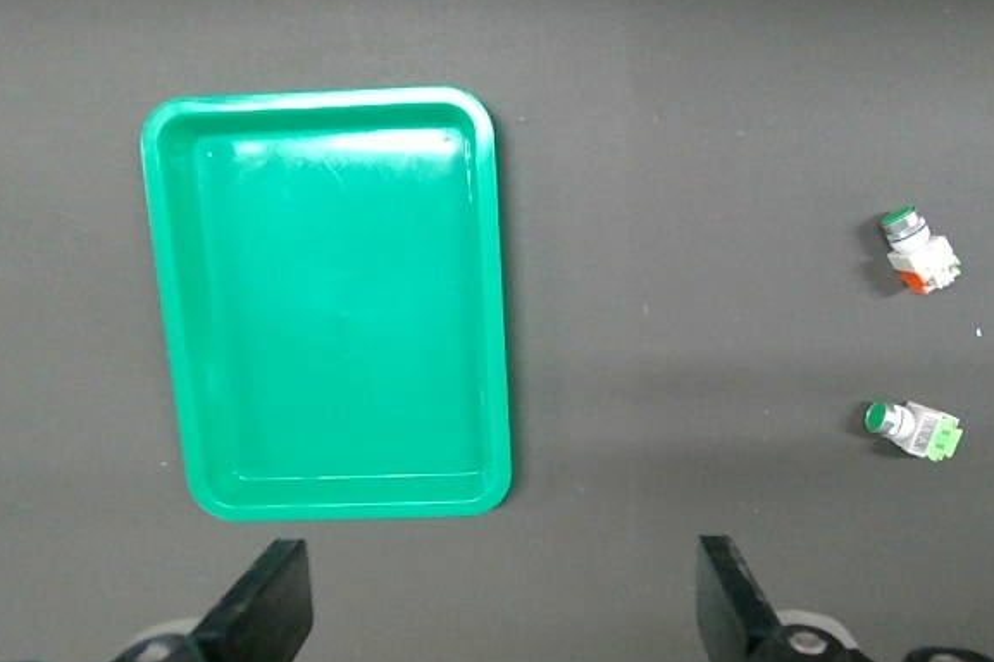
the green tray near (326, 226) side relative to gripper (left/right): left
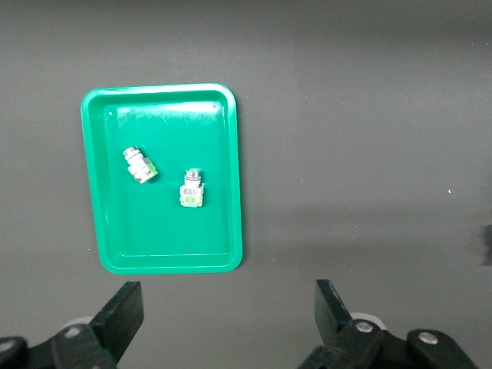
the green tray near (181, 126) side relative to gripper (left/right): left
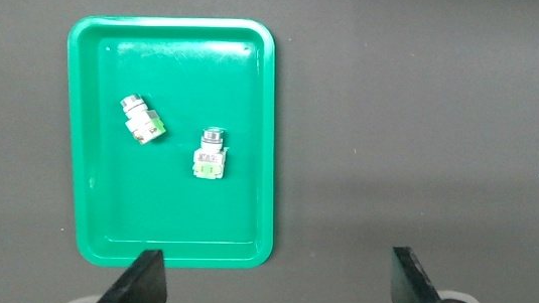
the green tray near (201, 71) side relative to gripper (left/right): left
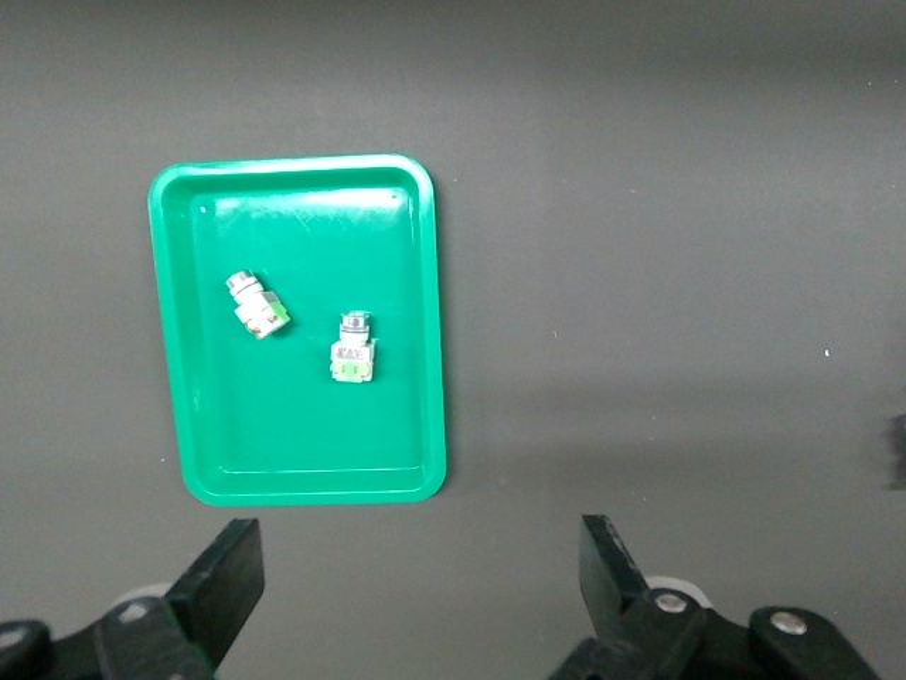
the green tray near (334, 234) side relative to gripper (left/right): left
